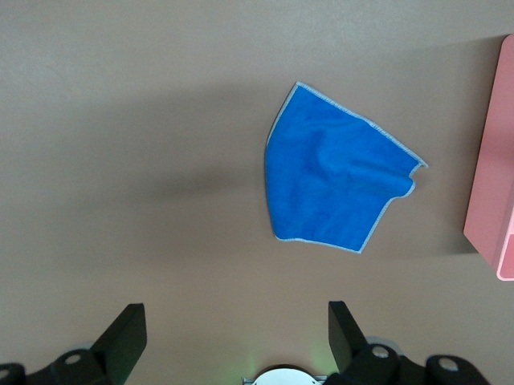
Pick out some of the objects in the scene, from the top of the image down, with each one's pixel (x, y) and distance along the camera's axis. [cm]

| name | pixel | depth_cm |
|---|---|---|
| blue cloth | [332, 172] | 45.7 |
| pink plastic box | [489, 224] | 43.7 |

